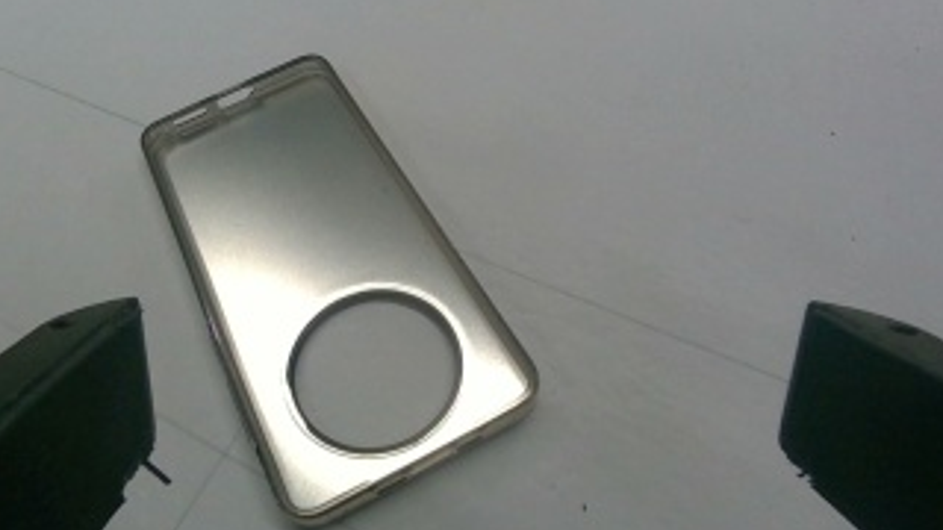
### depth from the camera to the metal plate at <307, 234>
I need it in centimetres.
~22.7 cm

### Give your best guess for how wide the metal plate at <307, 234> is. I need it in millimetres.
~82 mm

